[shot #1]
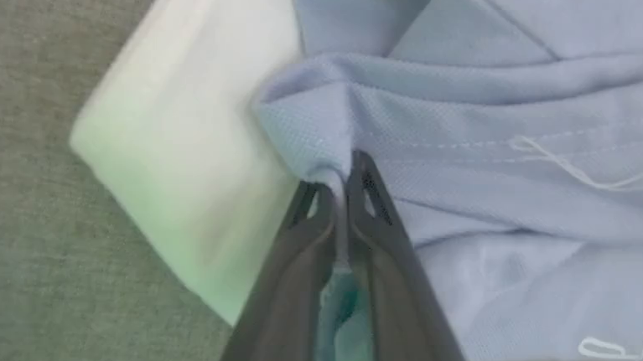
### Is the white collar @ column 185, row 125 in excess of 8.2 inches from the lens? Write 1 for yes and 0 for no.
0

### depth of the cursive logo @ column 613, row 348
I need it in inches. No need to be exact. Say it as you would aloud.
six inches

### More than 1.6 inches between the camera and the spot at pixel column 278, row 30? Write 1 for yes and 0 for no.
1

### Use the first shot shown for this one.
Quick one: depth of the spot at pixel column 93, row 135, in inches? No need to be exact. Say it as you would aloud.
three inches

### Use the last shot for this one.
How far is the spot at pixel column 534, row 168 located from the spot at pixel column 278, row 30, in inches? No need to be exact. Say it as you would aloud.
three inches

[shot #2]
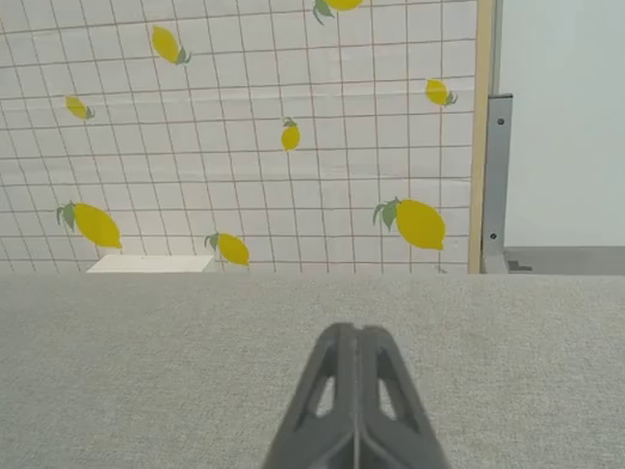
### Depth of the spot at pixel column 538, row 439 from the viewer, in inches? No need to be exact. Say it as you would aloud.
eleven inches

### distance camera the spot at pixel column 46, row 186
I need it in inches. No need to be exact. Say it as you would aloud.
forty-three inches

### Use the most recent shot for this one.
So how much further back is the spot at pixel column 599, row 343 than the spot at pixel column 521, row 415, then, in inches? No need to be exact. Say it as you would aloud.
two inches

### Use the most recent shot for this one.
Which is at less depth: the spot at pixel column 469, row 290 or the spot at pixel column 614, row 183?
the spot at pixel column 469, row 290

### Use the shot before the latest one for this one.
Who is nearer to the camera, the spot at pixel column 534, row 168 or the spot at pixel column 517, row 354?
the spot at pixel column 534, row 168

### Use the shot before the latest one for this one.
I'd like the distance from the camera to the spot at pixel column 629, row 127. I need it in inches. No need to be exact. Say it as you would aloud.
four inches

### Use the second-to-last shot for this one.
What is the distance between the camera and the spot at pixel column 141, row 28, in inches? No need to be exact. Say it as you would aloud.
three inches

